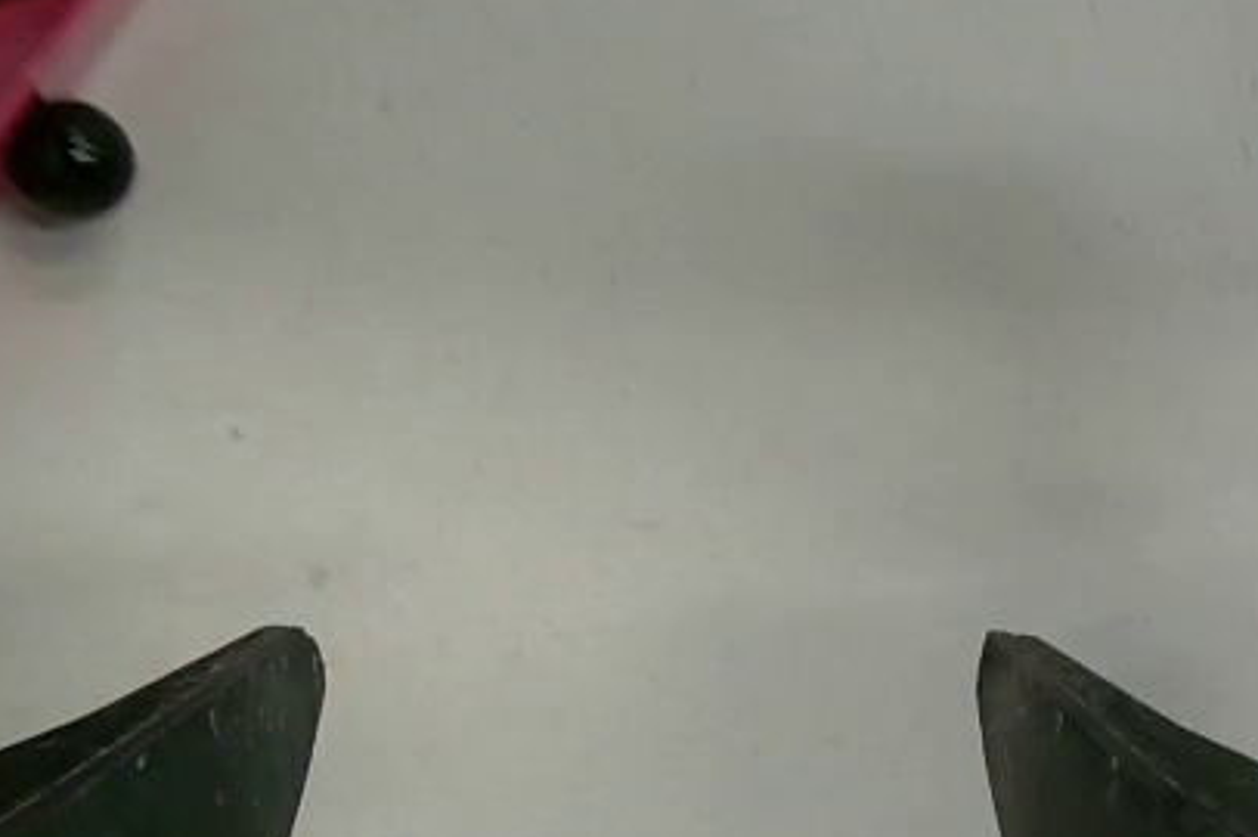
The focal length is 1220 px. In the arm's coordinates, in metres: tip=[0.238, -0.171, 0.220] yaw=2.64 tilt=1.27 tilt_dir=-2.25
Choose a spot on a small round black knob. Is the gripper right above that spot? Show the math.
Small round black knob: at (72, 165)
Where the gripper would land: (300, 811)
Offset right in the picture ≈ -0.079 m
Offset up in the picture ≈ 0.147 m
Picture right, in the arm's axes = (cos(yaw), sin(yaw)) = (cos(2.64), sin(2.64)) = (-0.877, 0.481)
Picture up, in the arm's axes = (-sin(yaw), cos(yaw)) = (-0.481, -0.877)
Move = offset right × picture right + offset up × picture up = -0.079 × (-0.877, 0.481) + 0.147 × (-0.481, -0.877) = (-0.001, -0.167) m
Target = tip + move = (0.238, -0.171) + (-0.001, -0.167) = (0.237, -0.338) m
Distance to move = √((-0.001)² + (-0.167)²) = 0.167 m
Lined up (within 0.02 m)? 0.167 ≥ 0.02, so no
